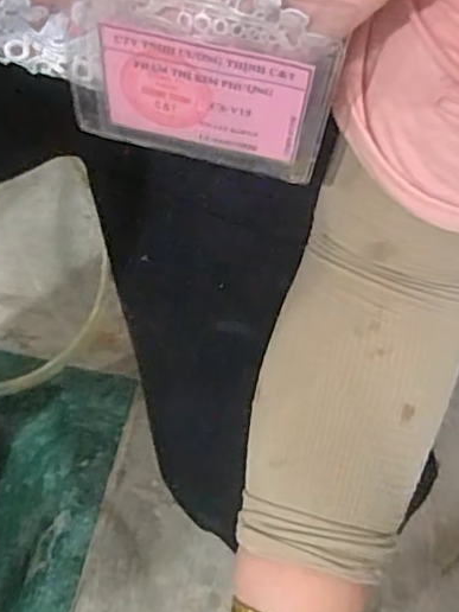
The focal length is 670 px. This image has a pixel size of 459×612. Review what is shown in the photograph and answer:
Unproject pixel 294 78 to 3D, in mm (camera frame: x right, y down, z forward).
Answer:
(23, -80, 234)

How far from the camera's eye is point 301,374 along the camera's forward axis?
296 mm

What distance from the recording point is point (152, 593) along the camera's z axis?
0.54 m

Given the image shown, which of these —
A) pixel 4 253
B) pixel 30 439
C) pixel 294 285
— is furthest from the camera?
pixel 4 253

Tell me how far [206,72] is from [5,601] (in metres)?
0.46

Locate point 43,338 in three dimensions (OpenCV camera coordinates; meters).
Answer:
(-0.179, 0.031, 0.639)

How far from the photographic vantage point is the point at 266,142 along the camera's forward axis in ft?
0.86

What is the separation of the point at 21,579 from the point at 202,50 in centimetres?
45.9

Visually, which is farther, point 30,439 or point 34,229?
point 34,229

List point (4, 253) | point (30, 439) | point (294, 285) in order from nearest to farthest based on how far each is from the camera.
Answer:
point (294, 285) → point (30, 439) → point (4, 253)

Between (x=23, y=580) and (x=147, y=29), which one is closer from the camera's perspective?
(x=147, y=29)

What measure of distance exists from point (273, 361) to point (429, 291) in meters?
0.08

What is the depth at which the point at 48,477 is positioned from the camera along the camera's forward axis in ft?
1.89

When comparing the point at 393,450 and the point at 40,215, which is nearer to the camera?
the point at 393,450

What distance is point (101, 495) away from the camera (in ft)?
1.88

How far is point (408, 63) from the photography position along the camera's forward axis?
0.23 m

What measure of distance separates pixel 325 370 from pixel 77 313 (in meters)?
0.41

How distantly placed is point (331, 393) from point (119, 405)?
36.3cm

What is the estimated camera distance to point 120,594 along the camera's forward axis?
54.0 cm

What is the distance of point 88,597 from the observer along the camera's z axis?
53.7 centimetres

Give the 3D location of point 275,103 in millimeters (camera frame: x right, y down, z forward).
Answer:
(17, -74, 245)

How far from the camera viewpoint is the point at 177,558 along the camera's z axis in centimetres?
55.4

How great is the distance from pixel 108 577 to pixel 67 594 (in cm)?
3.4
